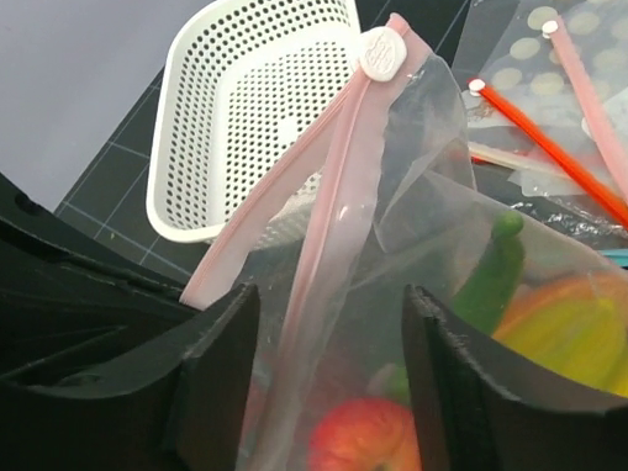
distance camera to the spot at (3,307) (cm) = 13.5
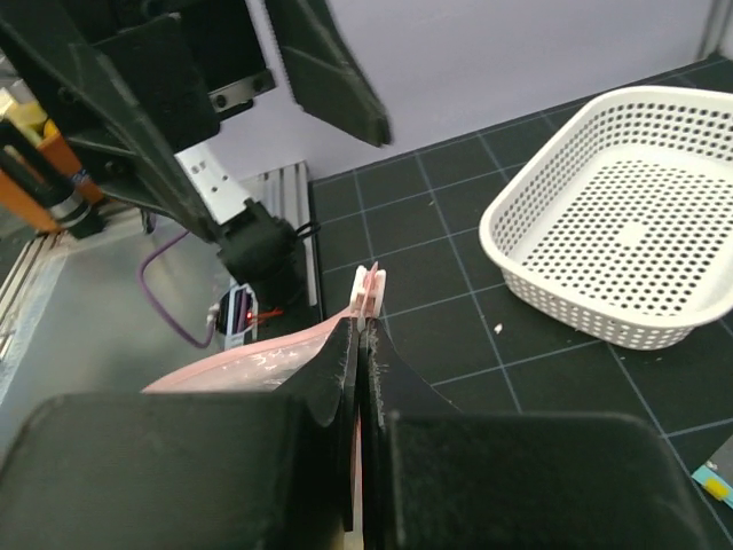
distance camera to the spot at (529,38) (cm) = 70.3
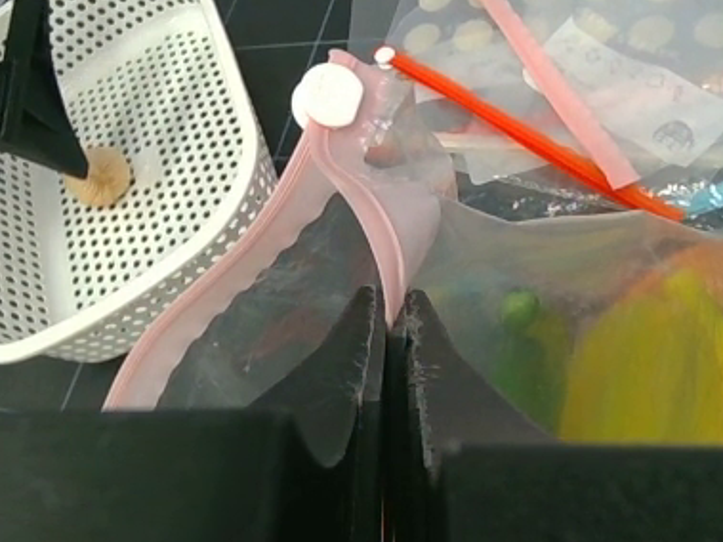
distance camera to the spot at (678,201) (cm) = 40.2
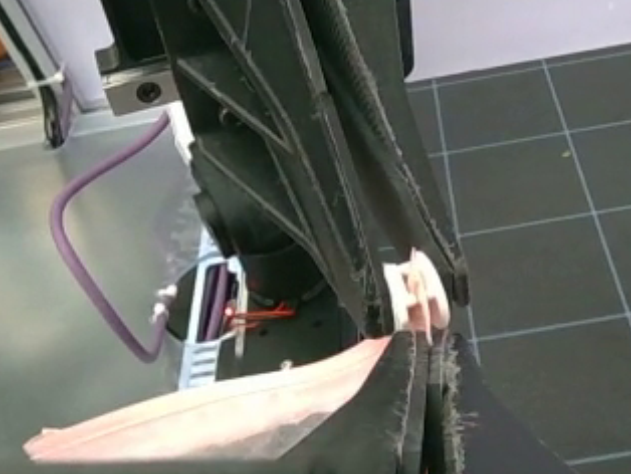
distance camera to the spot at (404,338) (cm) = 13.2
